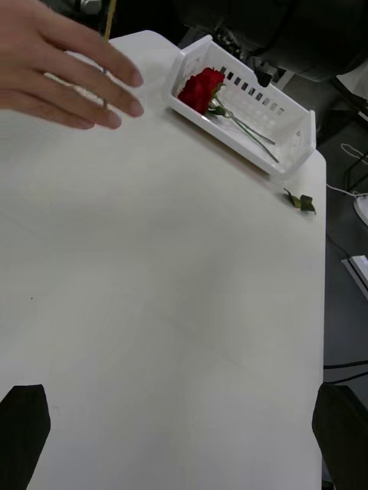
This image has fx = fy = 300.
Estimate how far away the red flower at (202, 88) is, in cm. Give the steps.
Real size: about 6.6 cm
Edges: (188, 79), (212, 94)
Apparent size = sqrt((212 - 188)^2 + (94 - 79)^2) = 28 px
Depth = focal length * real size / apparent size = 300 * 6.6 / 28 = 70.7 cm
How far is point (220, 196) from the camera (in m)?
0.607
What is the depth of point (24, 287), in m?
0.334
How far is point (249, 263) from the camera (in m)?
0.529
